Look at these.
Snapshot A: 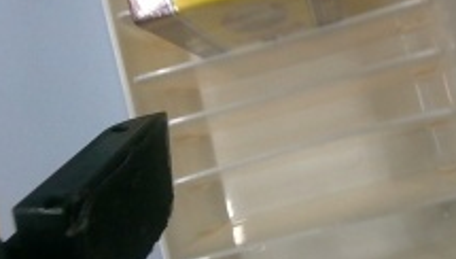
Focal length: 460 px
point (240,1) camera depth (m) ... 0.127
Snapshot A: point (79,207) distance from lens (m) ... 0.069
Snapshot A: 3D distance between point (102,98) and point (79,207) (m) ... 0.210
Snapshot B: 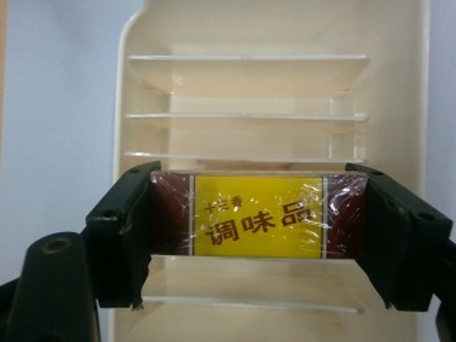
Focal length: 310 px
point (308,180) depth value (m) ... 0.084
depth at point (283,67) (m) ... 0.170
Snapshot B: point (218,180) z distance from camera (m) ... 0.084
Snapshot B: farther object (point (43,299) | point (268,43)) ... point (268,43)
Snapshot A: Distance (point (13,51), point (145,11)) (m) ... 0.188
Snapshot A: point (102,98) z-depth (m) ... 0.271
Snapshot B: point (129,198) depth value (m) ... 0.075
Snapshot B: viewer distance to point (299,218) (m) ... 0.084
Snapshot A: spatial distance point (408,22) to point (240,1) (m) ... 0.095
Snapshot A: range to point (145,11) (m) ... 0.125
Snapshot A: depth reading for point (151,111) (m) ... 0.217
